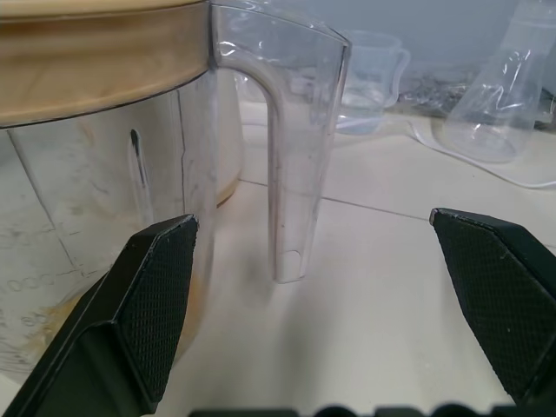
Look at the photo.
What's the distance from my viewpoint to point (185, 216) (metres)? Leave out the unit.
0.099
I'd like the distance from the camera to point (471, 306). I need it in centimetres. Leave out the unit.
8.3
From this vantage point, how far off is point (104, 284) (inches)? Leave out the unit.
2.6
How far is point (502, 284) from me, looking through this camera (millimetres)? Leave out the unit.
72
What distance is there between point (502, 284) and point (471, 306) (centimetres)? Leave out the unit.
1.4
